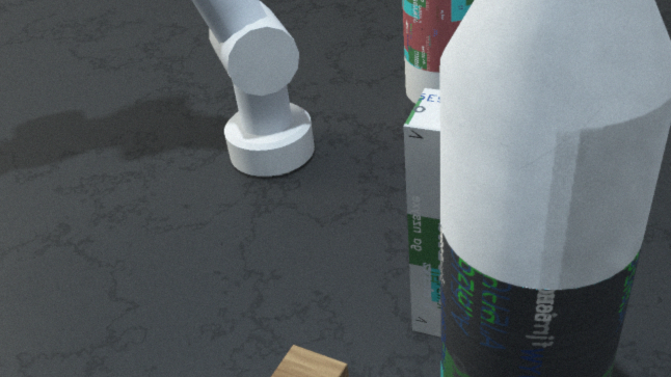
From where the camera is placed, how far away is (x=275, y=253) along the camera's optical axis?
1.790 feet

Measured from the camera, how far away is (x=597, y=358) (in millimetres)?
320

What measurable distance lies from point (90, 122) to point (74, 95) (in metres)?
0.065

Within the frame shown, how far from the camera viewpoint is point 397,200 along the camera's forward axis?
58.1 cm

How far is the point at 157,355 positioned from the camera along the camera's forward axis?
0.479 meters

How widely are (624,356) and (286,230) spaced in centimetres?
26.3

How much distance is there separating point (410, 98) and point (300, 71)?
13.4 centimetres

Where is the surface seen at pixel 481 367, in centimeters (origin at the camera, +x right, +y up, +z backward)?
(6.8, -8.3, -33.1)

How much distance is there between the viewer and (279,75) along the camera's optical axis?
57.2 centimetres

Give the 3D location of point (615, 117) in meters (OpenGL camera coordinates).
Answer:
(0.093, 0.023, -0.236)

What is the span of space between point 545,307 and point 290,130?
360 millimetres

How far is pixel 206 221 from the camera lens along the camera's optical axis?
0.584m

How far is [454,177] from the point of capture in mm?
283

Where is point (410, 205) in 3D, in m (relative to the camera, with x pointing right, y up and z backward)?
(0.043, -0.009, -0.405)

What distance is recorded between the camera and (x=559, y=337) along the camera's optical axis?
30.1 cm

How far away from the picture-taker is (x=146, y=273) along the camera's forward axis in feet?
1.779
